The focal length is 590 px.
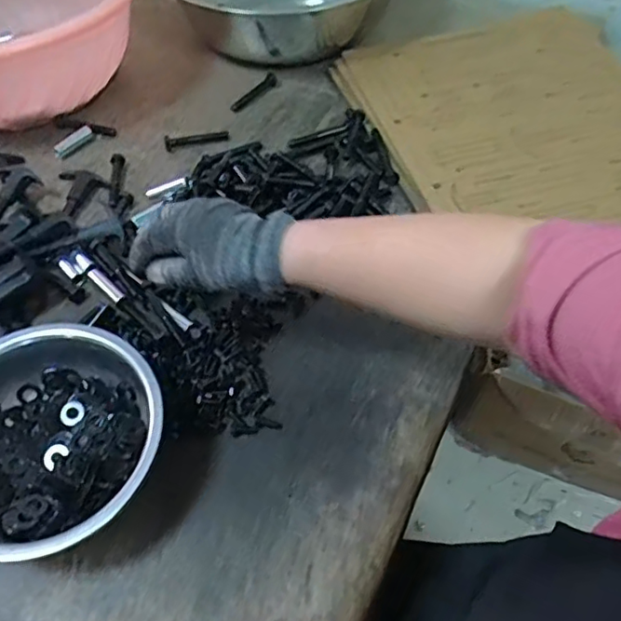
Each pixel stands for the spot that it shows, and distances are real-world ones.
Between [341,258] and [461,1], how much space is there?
76.8cm

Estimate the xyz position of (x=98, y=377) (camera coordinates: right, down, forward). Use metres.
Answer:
(-0.179, 0.057, 0.485)

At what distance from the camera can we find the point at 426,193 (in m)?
0.640

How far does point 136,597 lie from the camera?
397 millimetres

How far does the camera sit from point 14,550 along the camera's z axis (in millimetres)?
361

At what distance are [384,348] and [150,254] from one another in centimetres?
22.0

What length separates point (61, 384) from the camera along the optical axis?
48.2cm

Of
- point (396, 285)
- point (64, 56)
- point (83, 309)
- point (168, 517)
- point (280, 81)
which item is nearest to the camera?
point (396, 285)

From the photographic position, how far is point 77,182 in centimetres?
64.4

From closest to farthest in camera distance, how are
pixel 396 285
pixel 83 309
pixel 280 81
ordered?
pixel 396 285, pixel 83 309, pixel 280 81

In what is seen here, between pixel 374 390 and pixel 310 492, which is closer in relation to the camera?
pixel 310 492

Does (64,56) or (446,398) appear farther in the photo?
(64,56)

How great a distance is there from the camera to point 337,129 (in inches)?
28.74

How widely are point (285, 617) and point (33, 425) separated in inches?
9.93

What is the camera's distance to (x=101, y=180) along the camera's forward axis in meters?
0.670

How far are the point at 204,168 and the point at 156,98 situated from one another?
0.176 metres

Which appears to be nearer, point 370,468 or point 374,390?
point 370,468

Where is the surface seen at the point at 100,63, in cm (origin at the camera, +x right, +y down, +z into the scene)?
(-26.2, -30.5, 74.1)

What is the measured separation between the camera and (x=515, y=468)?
1.253 meters

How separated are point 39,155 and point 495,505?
1.060m

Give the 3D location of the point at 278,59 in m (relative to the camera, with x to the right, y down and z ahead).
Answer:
(-0.044, -0.336, 0.816)

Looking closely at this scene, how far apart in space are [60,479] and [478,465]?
1.012m

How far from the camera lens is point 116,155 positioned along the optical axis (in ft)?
2.249
